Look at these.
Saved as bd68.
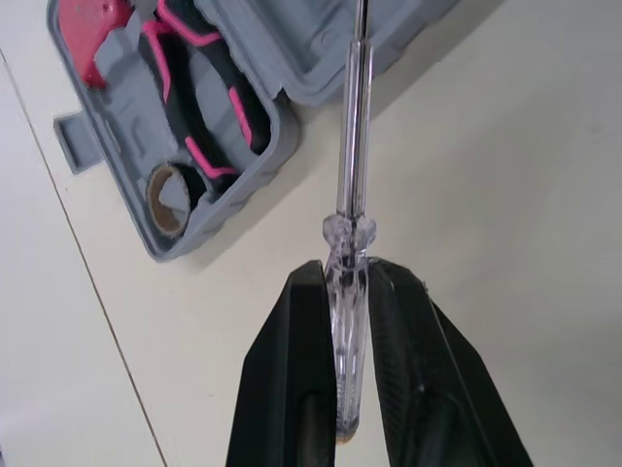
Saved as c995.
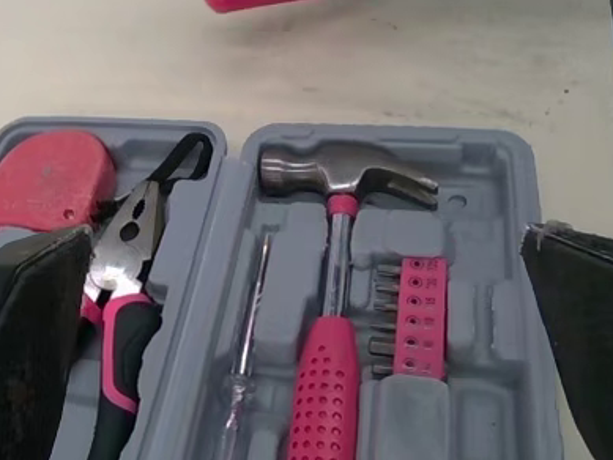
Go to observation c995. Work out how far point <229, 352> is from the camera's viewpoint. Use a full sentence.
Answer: Point <229, 352> sits 22.0 centimeters from the camera.
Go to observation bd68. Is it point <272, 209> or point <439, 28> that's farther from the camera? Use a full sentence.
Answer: Looking at point <272, 209> and point <439, 28>, the one further back is point <272, 209>.
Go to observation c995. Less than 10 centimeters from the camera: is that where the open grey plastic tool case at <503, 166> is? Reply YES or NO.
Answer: NO
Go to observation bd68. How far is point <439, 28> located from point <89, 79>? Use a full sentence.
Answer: distance from point <439, 28> to point <89, 79> is roughly 21.7 centimeters
